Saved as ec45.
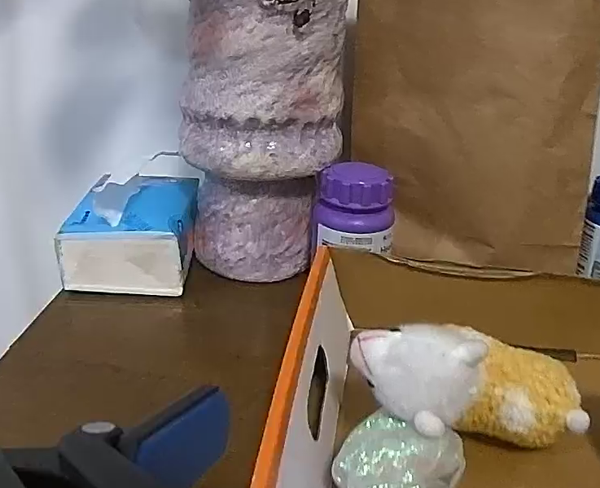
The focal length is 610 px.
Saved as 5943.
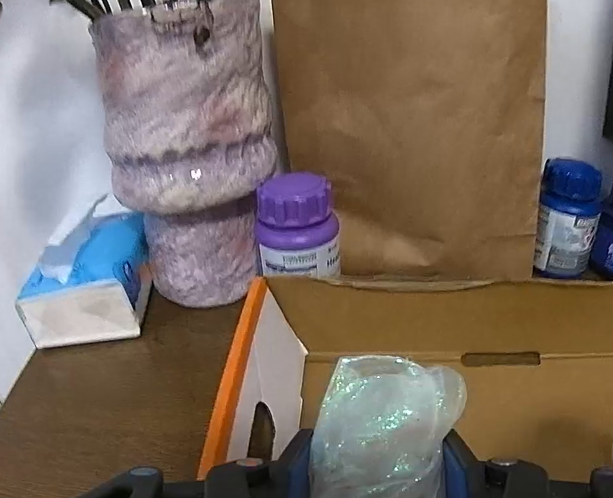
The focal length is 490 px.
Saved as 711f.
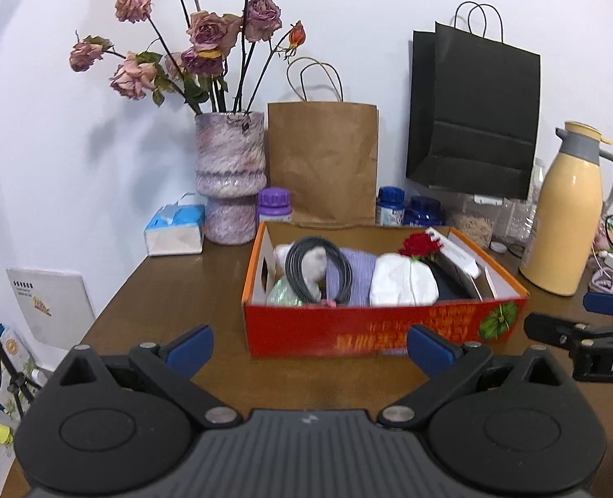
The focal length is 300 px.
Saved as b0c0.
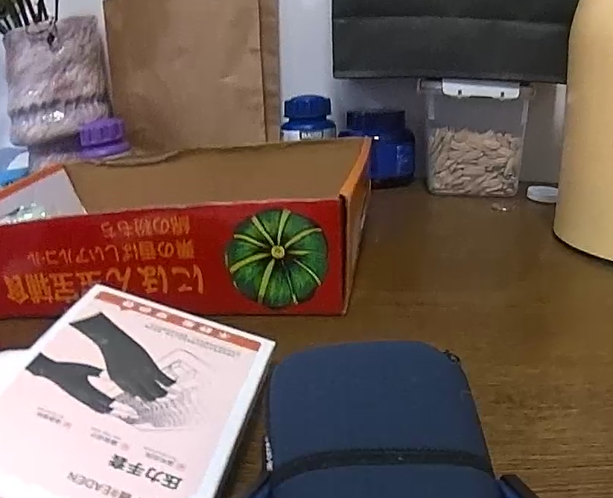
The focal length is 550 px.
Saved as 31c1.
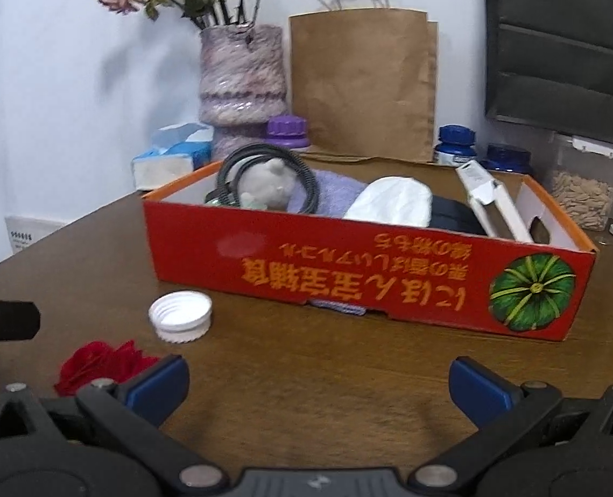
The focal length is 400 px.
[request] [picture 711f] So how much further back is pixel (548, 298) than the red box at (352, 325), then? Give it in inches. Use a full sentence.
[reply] Compared with the red box at (352, 325), pixel (548, 298) is farther from the lens by 4.9 inches.
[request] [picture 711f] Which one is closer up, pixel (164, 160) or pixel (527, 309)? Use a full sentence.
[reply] Of the two, pixel (164, 160) and pixel (527, 309), the one nearest the camera is pixel (527, 309).
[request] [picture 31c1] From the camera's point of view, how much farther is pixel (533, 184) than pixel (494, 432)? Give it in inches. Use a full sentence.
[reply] The depth gap between pixel (494, 432) and the farther pixel (533, 184) is 11.6 inches.
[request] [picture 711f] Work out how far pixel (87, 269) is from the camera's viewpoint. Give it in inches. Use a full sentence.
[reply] Pixel (87, 269) is at a depth of 26.7 inches.
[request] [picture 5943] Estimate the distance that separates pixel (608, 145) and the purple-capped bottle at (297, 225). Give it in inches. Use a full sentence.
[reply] Measured in 3D, the distance from pixel (608, 145) to the purple-capped bottle at (297, 225) is 11.9 inches.
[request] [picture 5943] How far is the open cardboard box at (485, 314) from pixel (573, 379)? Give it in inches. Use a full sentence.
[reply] The Euclidean distance from the open cardboard box at (485, 314) to pixel (573, 379) measures 3.1 inches.
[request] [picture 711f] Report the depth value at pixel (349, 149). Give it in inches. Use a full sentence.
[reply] The estimated depth of pixel (349, 149) from the camera is 20.2 inches.
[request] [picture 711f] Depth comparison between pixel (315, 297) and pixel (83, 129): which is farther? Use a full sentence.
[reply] Between pixel (315, 297) and pixel (83, 129), the object deeper in the scene is pixel (83, 129).
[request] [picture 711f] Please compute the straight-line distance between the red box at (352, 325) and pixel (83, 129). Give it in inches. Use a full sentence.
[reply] A straight line from the red box at (352, 325) to pixel (83, 129) would be 28.2 inches long.
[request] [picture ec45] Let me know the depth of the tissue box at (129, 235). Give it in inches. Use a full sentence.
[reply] Looking through the camera, the tissue box at (129, 235) is about 17.5 inches away.
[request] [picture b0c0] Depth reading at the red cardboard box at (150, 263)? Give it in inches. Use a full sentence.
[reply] The depth of the red cardboard box at (150, 263) is 12.6 inches.
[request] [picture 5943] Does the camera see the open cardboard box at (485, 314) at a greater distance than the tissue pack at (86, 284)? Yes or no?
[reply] No
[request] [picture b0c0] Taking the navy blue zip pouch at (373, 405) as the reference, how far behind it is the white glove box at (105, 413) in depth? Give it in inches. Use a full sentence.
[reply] The white glove box at (105, 413) sits deeper in the scene than the navy blue zip pouch at (373, 405), by 1.8 inches.
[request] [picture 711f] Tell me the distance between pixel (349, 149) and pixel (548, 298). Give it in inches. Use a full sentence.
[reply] Pixel (349, 149) and pixel (548, 298) are 17.9 inches apart.
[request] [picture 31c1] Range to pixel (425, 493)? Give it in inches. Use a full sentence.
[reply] Measured from the camera, pixel (425, 493) is 2.0 inches away.
